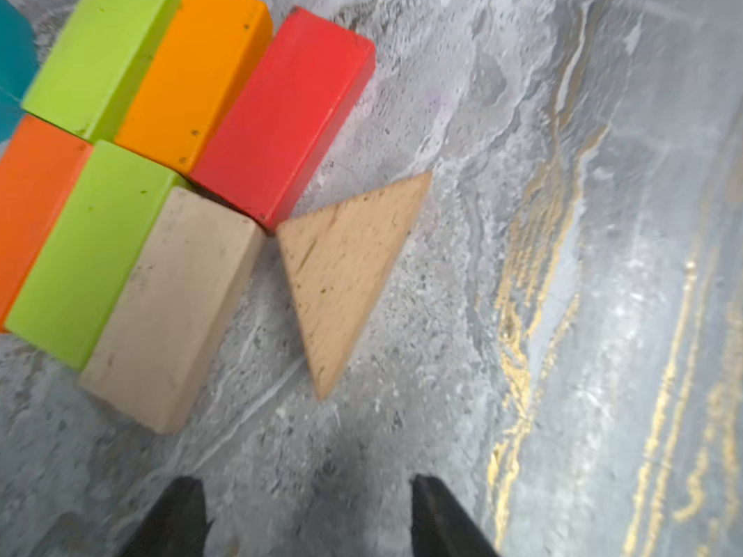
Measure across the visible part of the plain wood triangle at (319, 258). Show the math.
True size ~ 3.1 cm
Edge pixels: (277, 238), (382, 289)
Size in the image = sqrt((382 - 277)**2 + (289 - 238)**2) = 117 px
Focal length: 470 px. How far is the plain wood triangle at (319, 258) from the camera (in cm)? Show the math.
Depth = focal length * true size / size in the image = 470 * 3.1 / 117 = 12.5 cm
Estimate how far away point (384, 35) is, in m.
0.15
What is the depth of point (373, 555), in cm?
12.0
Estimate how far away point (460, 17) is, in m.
0.15
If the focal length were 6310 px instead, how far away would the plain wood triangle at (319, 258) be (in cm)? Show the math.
Depth = focal length * true size / size in the image = 6310 * 3.1 / 117 = 167.2 cm
